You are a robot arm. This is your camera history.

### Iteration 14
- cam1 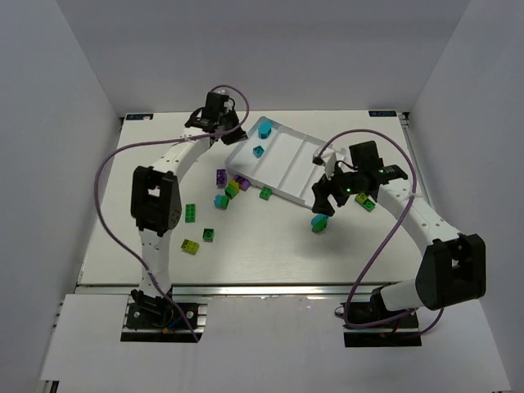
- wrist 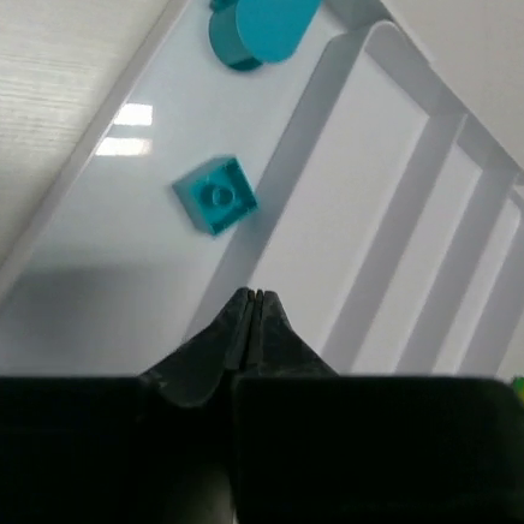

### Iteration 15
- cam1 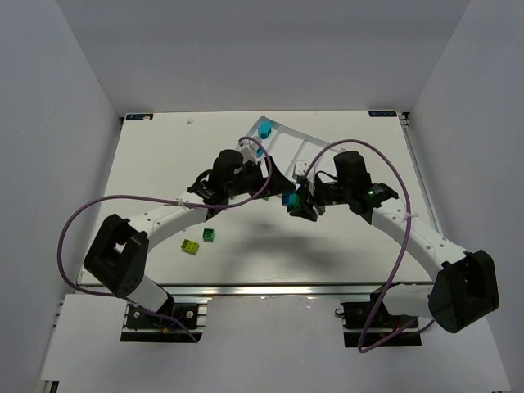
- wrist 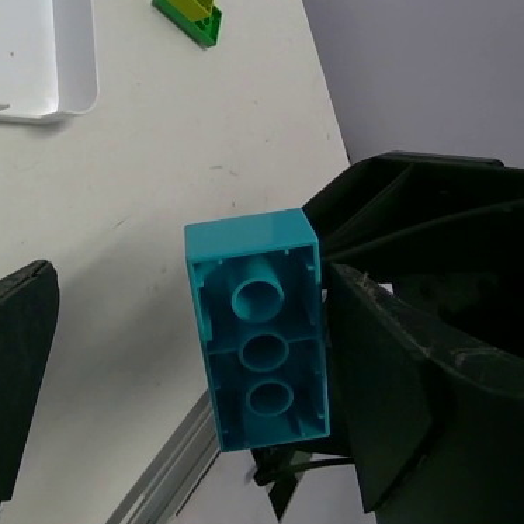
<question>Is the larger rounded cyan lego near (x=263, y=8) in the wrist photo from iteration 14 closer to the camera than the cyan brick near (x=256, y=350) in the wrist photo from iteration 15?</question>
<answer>no</answer>
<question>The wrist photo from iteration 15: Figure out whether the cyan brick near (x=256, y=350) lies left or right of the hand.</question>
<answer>right</answer>
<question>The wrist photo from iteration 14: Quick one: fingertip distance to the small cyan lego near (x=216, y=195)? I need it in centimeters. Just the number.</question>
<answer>11</answer>
